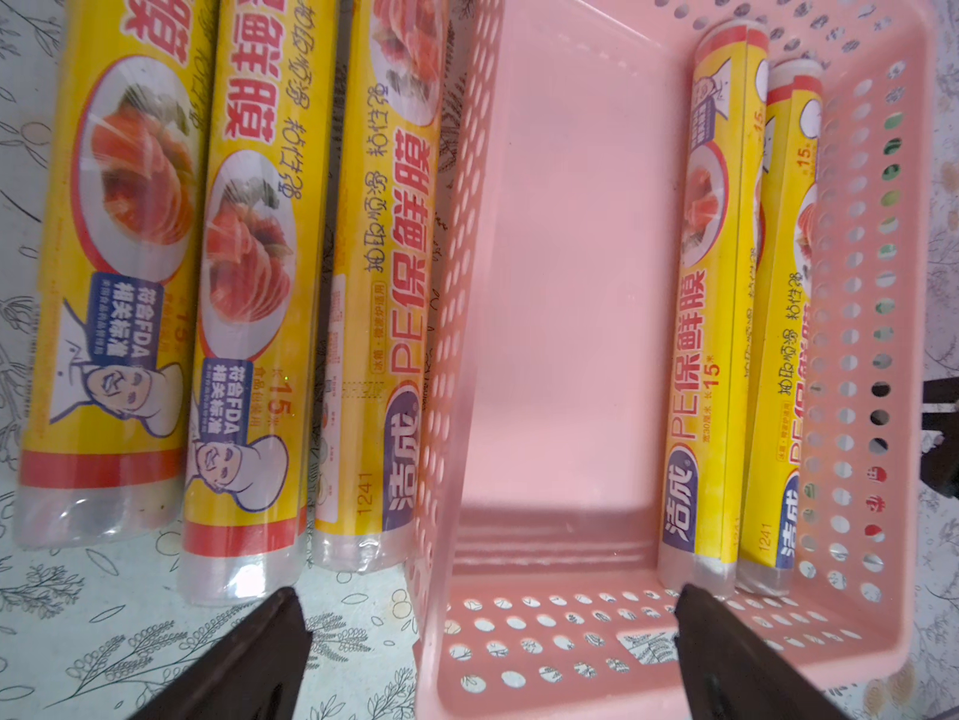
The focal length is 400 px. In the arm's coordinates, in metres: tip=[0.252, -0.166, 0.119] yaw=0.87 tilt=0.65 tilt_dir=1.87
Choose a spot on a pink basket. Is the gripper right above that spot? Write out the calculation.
Pink basket: pixel (544, 606)
Spot straight below the gripper: (464, 560)
Error right in the image ≈ 0.054 m
Error up in the image ≈ -0.044 m
Image right, in the arm's axes = (cos(yaw), sin(yaw)) = (cos(0.87), sin(0.87)) = (0.645, 0.764)
Image up, in the arm's axes = (-sin(yaw), cos(yaw)) = (-0.764, 0.645)
Move = error right · image right + error up · image up = 0.054 · (0.645, 0.764) + (-0.044) · (-0.764, 0.645) = (0.068, 0.013) m
Target = tip + move = (0.252, -0.166) + (0.068, 0.013) = (0.320, -0.153) m
Distance to move = √(0.068² + 0.013²) = 0.069 m
Lined up (within 0.02 m)? 0.069 ≥ 0.02, so no
